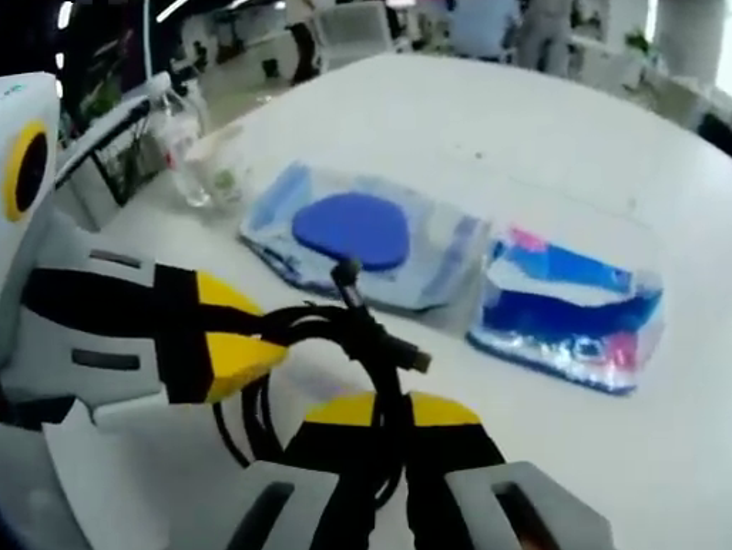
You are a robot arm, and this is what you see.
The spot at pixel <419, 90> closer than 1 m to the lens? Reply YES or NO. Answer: YES.
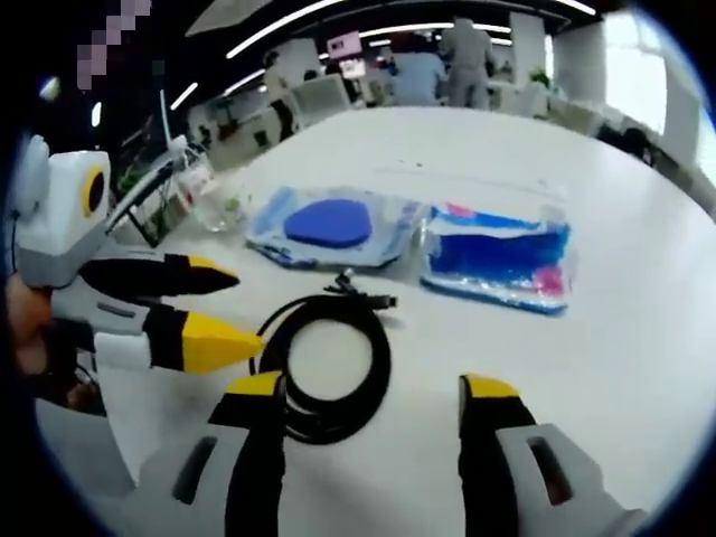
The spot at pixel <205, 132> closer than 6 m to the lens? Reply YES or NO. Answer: YES.
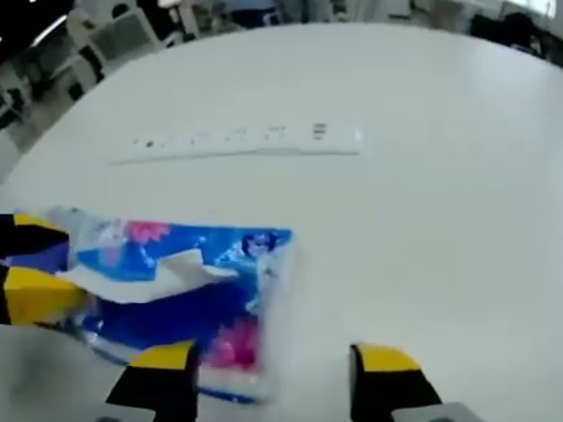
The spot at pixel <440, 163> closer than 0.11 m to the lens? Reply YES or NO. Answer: NO.
